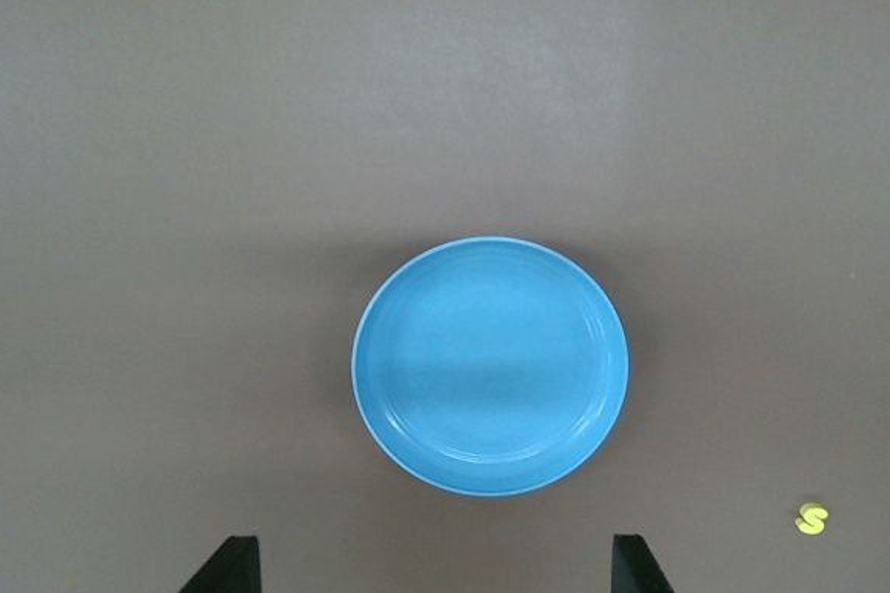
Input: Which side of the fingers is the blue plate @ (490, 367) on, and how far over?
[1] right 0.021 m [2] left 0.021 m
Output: [1] right 0.021 m
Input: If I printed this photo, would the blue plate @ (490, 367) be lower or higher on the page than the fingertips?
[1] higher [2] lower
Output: [1] higher
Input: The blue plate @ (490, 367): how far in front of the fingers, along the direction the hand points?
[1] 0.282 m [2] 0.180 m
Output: [1] 0.282 m
